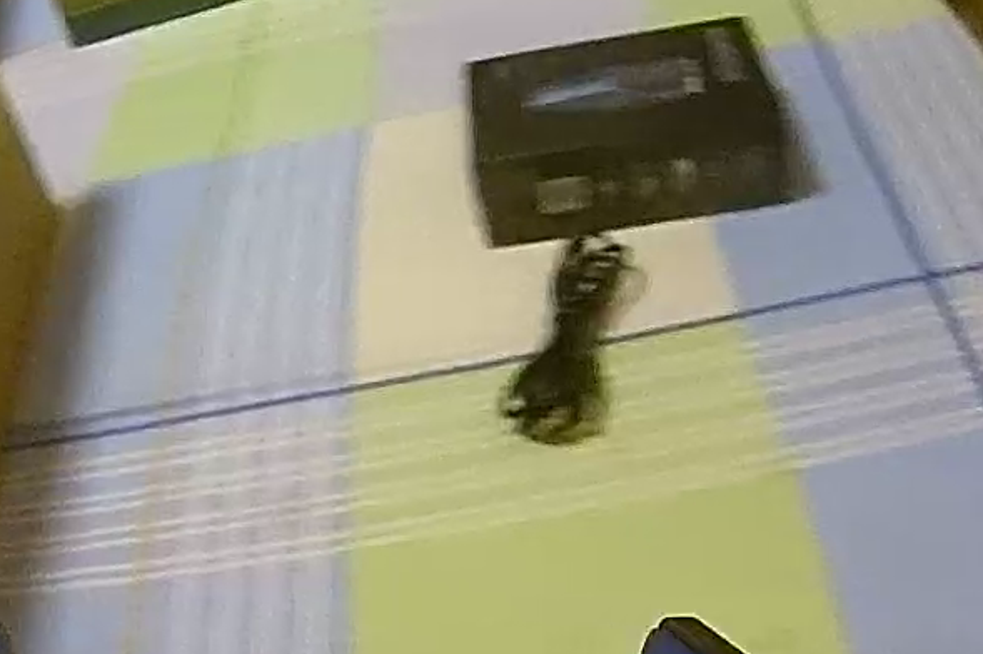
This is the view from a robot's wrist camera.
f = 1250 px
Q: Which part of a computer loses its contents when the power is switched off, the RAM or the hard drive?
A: The RAM
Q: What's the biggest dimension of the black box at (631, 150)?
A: 12.5 centimetres
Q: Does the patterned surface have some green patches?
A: Yes, it does
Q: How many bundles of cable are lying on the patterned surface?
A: One bundle
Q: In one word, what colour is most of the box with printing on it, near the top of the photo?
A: Black
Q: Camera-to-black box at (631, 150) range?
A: 46.6 centimetres
